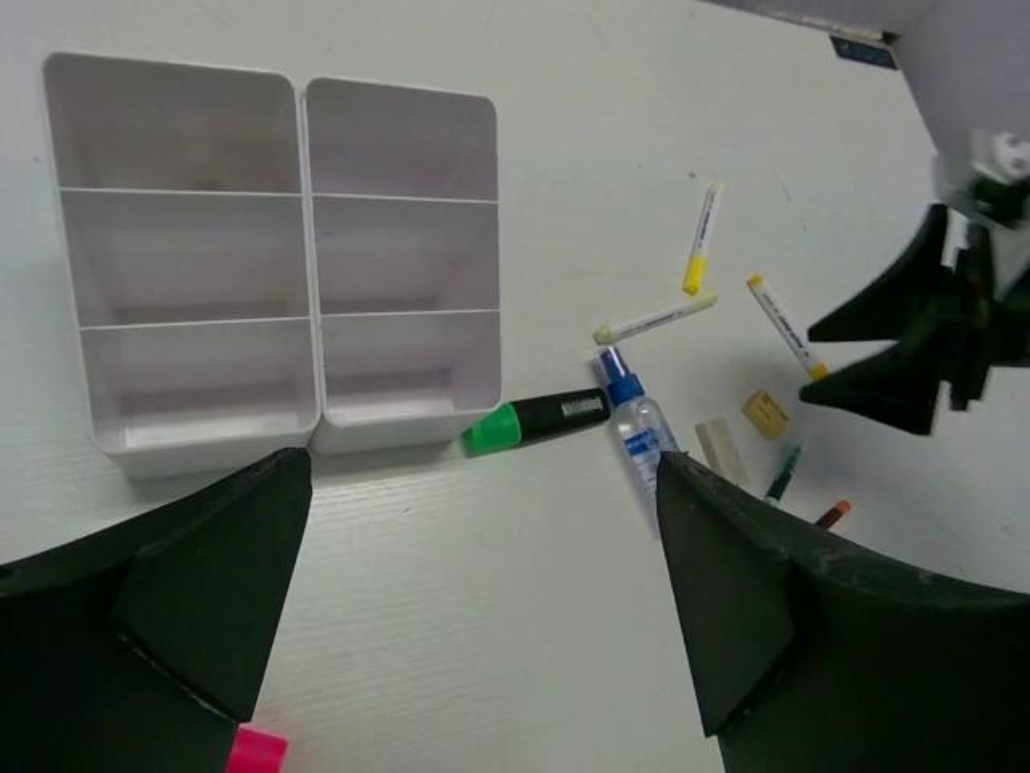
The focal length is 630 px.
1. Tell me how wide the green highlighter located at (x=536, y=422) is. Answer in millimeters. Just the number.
28
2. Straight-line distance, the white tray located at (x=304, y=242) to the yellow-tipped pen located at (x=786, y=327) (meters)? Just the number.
0.413
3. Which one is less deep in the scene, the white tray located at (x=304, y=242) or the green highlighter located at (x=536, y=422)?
white tray
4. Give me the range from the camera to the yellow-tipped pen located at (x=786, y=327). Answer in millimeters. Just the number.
533
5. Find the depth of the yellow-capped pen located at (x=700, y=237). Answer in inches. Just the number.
20.9
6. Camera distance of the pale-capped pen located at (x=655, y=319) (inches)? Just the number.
19.0
